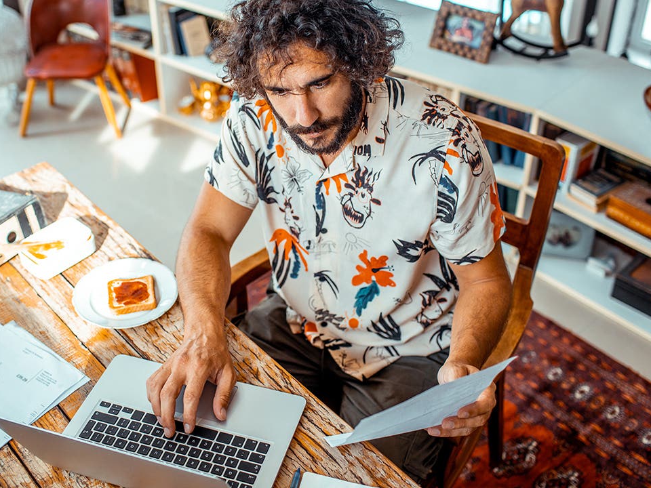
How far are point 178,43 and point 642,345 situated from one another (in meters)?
2.45

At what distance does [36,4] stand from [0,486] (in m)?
2.98

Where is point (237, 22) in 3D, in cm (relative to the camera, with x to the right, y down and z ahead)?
(-17, -43, 140)

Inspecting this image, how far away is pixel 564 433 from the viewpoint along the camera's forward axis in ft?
7.26

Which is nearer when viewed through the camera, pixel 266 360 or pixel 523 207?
pixel 266 360

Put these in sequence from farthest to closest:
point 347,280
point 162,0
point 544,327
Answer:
point 162,0 > point 544,327 > point 347,280

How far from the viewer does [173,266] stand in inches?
109

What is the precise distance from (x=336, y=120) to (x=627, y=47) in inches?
86.8

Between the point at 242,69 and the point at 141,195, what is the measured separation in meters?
1.97

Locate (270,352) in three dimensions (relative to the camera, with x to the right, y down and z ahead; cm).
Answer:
(-13, 25, 170)

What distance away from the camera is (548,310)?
2652 mm

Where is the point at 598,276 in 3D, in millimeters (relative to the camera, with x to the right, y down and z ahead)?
(974, 118, 2670)

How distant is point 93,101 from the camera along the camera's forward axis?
4.08 meters

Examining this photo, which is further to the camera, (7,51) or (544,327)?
(7,51)

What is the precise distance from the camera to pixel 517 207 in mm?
2747

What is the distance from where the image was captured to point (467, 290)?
150 centimetres

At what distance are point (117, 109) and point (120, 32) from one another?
1.47 ft

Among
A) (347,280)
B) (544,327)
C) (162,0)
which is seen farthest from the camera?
(162,0)

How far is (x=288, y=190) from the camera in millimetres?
1566

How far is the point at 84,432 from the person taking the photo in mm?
1215

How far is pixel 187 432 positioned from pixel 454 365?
475 millimetres

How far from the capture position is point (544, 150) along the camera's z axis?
1.56 meters

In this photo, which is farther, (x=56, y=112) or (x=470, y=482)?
(x=56, y=112)
